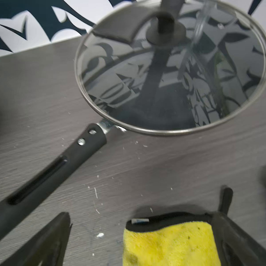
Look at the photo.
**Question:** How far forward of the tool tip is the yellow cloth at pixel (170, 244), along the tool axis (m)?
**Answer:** 0.05

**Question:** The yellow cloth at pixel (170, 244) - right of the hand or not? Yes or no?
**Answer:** yes

